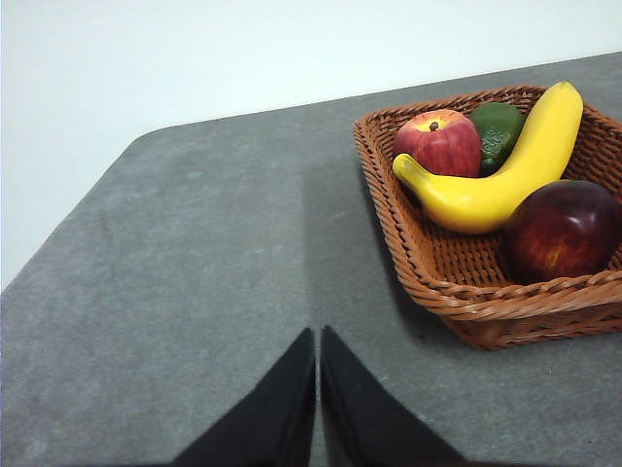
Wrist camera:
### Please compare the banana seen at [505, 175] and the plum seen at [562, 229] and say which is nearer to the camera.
plum

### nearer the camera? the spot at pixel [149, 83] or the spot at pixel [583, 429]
spot at pixel [583, 429]

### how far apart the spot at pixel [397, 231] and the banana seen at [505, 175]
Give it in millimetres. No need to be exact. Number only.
110

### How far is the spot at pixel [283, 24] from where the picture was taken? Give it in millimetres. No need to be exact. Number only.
636

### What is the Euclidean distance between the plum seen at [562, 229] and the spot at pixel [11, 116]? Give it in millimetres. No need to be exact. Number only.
767

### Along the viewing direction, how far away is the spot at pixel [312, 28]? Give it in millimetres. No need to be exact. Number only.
641

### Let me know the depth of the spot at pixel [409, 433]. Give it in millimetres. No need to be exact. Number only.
73

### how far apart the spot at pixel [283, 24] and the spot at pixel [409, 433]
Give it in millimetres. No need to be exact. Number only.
657

